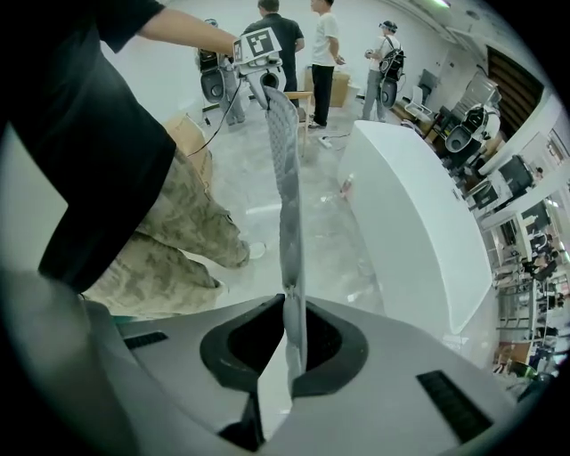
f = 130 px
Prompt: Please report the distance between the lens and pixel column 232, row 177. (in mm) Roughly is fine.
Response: 1350

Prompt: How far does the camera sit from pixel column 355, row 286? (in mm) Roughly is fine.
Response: 928

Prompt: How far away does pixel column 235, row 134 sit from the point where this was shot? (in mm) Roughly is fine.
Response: 1683

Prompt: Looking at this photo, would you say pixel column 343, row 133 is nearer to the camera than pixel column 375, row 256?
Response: No

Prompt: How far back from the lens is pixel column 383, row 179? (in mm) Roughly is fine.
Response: 699

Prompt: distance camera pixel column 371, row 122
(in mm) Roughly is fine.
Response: 796

